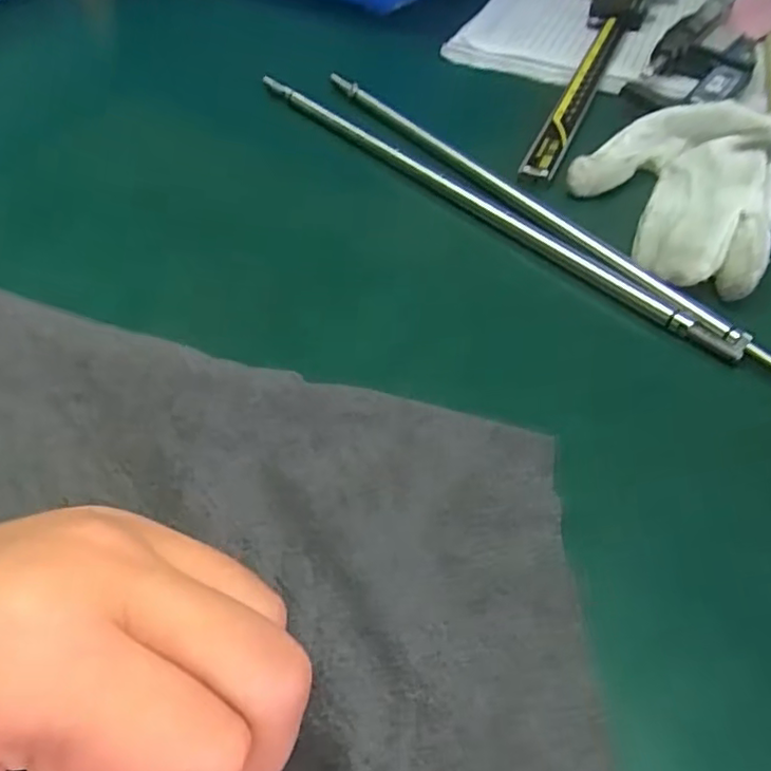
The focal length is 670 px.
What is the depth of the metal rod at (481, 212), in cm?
30.0
